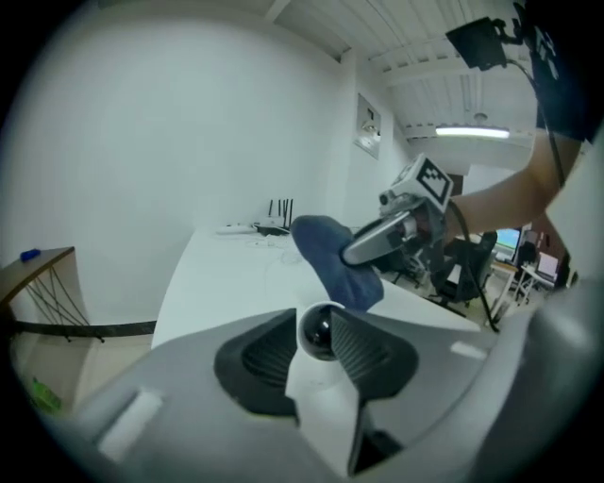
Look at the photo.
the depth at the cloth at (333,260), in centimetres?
I'd say 17.0 centimetres.
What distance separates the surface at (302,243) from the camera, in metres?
About 0.179 metres.
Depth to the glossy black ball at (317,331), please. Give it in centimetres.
Its depth is about 12.6 centimetres.
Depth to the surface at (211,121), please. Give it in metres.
About 0.608 metres.
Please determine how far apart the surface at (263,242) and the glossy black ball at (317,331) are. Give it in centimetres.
I'd say 58.0 centimetres.
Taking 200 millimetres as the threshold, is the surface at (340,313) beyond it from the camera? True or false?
False.
